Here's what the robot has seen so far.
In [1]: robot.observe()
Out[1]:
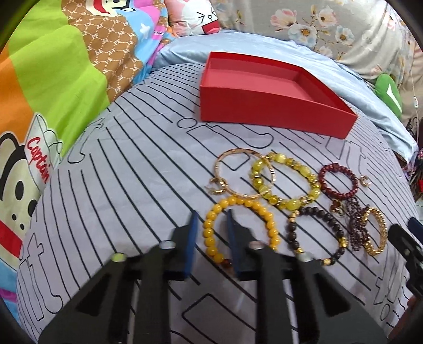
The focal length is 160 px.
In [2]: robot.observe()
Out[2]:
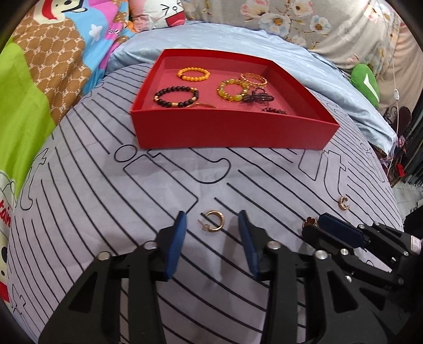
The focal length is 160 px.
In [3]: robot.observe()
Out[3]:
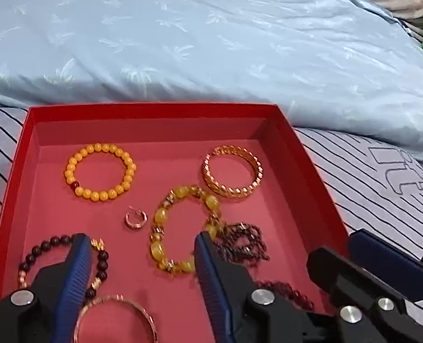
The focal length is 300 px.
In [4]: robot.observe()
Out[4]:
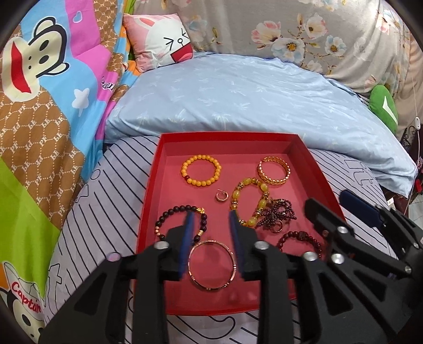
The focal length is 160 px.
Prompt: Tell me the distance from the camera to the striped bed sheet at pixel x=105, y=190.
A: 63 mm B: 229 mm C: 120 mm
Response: B: 229 mm

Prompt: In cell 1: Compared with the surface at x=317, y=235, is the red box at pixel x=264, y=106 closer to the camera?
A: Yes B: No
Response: B: No

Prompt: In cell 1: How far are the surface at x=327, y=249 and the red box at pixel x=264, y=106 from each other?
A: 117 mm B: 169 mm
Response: B: 169 mm

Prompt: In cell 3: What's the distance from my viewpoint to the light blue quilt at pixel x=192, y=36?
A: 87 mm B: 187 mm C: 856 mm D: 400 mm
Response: D: 400 mm

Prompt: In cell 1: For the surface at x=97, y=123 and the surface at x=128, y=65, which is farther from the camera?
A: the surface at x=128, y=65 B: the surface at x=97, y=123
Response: A: the surface at x=128, y=65

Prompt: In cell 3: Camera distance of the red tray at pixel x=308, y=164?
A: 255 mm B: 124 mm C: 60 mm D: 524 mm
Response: A: 255 mm

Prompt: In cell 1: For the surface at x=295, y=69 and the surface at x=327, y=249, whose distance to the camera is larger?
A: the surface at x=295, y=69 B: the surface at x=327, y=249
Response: A: the surface at x=295, y=69

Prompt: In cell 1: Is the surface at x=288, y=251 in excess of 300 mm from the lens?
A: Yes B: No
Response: B: No

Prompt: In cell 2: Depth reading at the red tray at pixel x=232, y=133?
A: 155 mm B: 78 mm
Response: A: 155 mm

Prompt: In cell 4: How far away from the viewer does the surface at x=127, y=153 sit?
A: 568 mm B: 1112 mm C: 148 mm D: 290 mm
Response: D: 290 mm

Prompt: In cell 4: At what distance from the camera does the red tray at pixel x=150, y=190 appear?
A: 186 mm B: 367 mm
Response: A: 186 mm

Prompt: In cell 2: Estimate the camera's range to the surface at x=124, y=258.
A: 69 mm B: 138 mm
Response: A: 69 mm

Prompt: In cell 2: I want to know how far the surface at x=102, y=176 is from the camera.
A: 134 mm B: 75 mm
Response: A: 134 mm

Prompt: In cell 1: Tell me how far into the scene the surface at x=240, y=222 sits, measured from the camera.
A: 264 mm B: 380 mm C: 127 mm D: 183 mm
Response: C: 127 mm

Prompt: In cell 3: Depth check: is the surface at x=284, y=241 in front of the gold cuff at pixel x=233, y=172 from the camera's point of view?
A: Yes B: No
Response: A: Yes

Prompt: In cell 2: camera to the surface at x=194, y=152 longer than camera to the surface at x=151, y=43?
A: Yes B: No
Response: B: No

